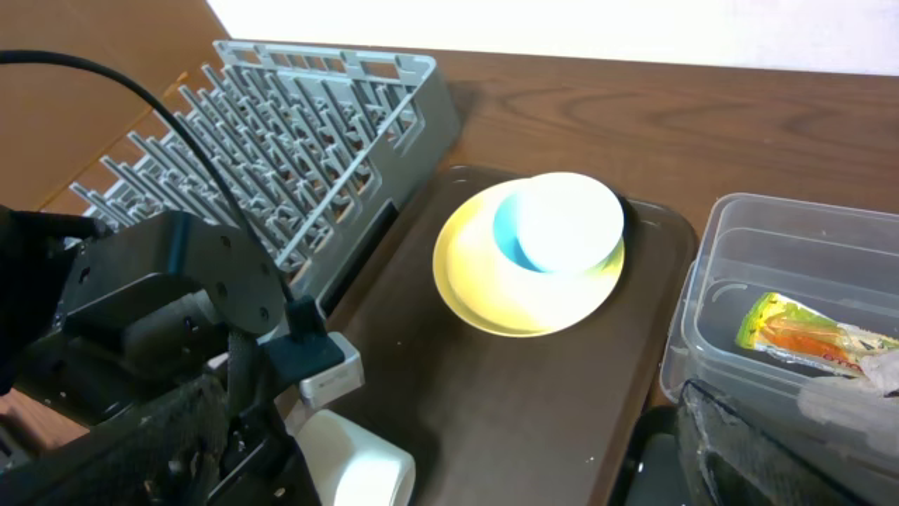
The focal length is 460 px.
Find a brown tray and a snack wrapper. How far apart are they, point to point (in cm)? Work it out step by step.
Brown tray: pixel (510, 412), depth ≈ 38.0 cm
Snack wrapper: pixel (788, 331), depth ≈ 33.5 cm
Difference across the image ≈ 21.4 cm
Depth difference = 38.0 − 33.5 = 4.5 cm
Straight-line distance = √(difference across the image² + depth difference²) = √(21.4² + 4.5²) = 21.9 cm
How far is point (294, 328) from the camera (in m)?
0.302
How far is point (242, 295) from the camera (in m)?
0.211
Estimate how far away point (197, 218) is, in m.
0.202
